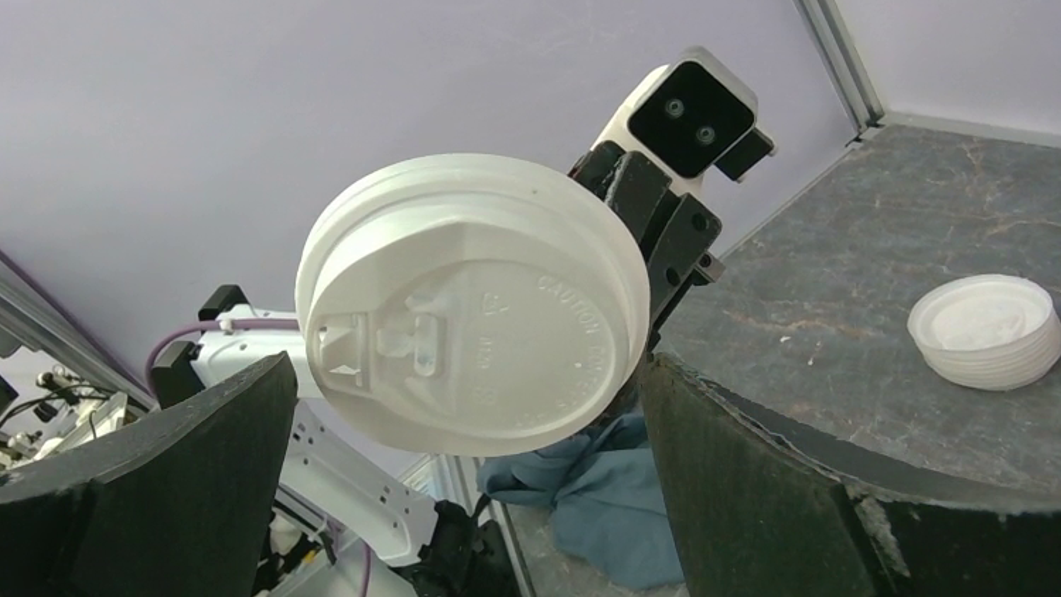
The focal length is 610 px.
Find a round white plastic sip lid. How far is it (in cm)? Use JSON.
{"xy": [473, 286], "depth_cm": 14.3}
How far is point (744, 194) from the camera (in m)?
0.892
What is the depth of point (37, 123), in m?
0.686
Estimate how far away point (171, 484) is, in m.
0.088
